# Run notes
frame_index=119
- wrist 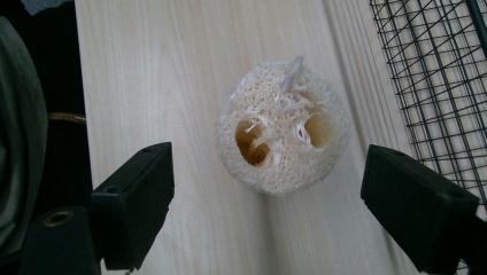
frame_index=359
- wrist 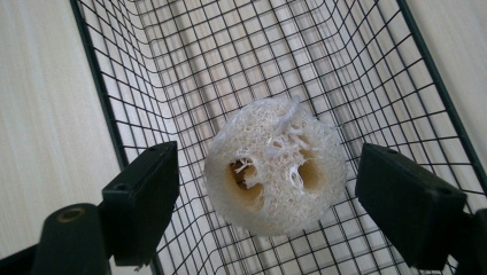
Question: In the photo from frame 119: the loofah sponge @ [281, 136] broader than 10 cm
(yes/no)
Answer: No.

